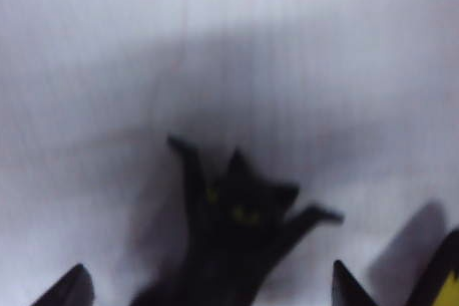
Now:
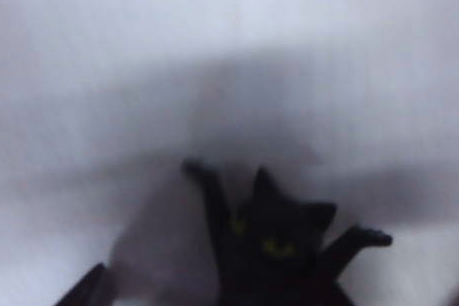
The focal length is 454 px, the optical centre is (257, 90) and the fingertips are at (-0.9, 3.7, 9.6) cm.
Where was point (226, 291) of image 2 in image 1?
[195, 253]
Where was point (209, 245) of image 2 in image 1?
[184, 213]
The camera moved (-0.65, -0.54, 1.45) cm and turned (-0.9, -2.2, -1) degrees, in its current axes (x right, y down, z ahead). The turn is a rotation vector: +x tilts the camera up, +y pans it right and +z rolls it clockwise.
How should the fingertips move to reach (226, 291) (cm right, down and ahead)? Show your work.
In image 1: (195, 253)
Lens distortion: small
Corrected for the turn = (195, 253) rotated by (0.9, 2.2, 1) degrees = (210, 243)
Parallax in y = 243 − 291 = -48 px
Pixels from centre = 243 − 90 = 153 px
Depth = (focal length × move down − pixels from centre × move ahead) ÷ parallax = (454 × (-0.54) − 153 × 1.45) ÷ (-48) = (-245.16 − 221.85) ÷ (-48) = -467.01 ÷ (-48) = 9.7 cm
Right of the camera = (x − centre x) × depth ÷ focal length = (226 − 257) × 9.7 ÷ 454 = -0.7 cm
Down from the camera = (y − centre y) × depth ÷ focal length = (291 − 90) × 9.7 ÷ 454 = 4.3 cm
From the fingertips = (right, down, depth) − fingertips = (-0.7, 4.3, 9.7) − (-0.9, 3.7, 9.6) = (0.2, 0.6, 0.1) cm
Would the fingertips close on that exact spot? yes
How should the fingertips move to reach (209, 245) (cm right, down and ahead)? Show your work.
In image 1: (184, 213)
Lens distortion: small
Corrected for the turn = (184, 213) rotated by (0.9, 2.2, 1) degrees = (200, 204)
Parallax in y = 204 − 245 = -41 px
Pixels from centre = 204 − 90 = 114 px
Depth = (focal length × move down − pixels from centre × move ahead) ÷ parallax = (454 × (-0.54) − 114 × 1.45) ÷ (-41) = (-245.16 − 165.3) ÷ (-41) = -410.46 ÷ (-41) = 10.0 cm
Right of the camera = (x − centre x) × depth ÷ focal length = (209 − 257) × 10.0 ÷ 454 = -1.1 cm
Down from the camera = (y − centre y) × depth ÷ focal length = (245 − 90) × 10.0 ÷ 454 = 3.4 cm
From the fingertips = (right, down, depth) − fingertips = (-1.1, 3.4, 10.0) − (-0.9, 3.7, 9.6) = (-0.2, -0.3, 0.4) cm
Would the fingertips close on that exact spot? maybe
